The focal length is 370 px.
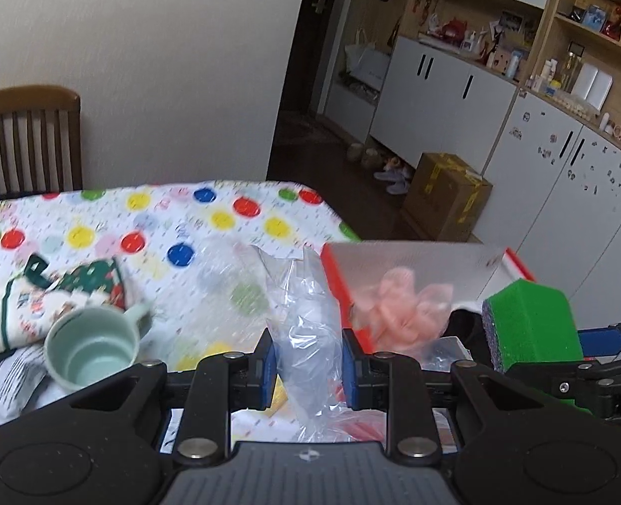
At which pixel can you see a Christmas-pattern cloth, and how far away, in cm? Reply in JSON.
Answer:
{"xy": [60, 299], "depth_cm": 29.5}

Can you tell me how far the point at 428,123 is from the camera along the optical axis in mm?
2183

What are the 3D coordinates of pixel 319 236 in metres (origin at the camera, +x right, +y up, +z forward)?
(0.014, 0.024, 0.582)

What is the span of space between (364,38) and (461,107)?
129.0cm

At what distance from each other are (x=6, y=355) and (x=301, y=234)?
0.437m

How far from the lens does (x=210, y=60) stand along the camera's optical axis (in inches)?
43.12

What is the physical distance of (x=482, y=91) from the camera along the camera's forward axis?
1802 mm

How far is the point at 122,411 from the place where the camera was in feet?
0.223

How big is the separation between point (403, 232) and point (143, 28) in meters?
1.649

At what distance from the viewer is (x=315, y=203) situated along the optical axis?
65.0 cm

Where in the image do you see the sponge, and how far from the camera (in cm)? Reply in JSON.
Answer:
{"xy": [532, 325], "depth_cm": 17.3}

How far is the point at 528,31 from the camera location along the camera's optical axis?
1.723 meters

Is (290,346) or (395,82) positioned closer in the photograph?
(290,346)

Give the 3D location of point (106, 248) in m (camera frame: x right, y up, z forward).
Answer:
(-0.274, 0.005, 0.454)

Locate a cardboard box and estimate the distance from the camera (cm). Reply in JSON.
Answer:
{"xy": [446, 194], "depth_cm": 183.1}

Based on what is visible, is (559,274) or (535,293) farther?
(559,274)

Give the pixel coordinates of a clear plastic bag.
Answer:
[301,309]

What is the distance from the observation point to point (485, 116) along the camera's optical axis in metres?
1.824

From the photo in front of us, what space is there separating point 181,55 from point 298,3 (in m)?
0.443

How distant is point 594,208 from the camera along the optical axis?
138.6cm

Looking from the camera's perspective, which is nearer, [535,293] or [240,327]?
[535,293]

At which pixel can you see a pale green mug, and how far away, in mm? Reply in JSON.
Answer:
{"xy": [91, 349], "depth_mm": 312}

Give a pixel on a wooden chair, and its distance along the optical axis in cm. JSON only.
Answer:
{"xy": [21, 140], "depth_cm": 89.4}
